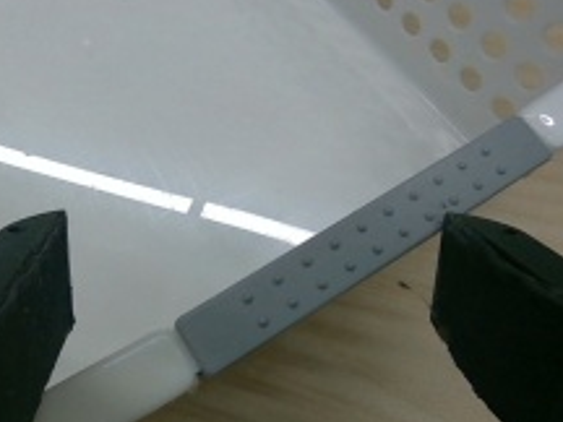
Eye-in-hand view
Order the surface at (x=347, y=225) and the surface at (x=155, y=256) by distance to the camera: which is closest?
The closer one is the surface at (x=347, y=225).
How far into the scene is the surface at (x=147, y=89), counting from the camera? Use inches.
8.4 inches, roughly.
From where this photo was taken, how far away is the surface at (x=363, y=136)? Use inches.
Looks like 8.4 inches.
